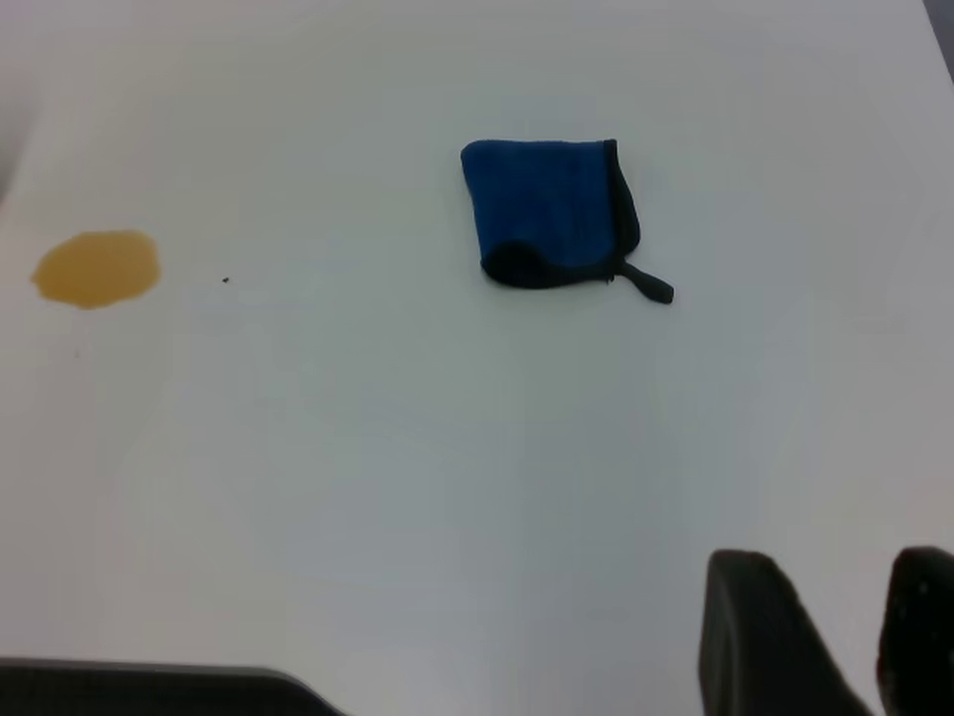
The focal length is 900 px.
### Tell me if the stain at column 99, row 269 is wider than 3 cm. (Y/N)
Y

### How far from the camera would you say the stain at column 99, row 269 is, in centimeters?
About 59.7 cm

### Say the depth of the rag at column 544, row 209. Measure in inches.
About 23.8 in

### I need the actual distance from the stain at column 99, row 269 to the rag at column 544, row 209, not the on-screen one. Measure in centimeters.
About 29.5 cm

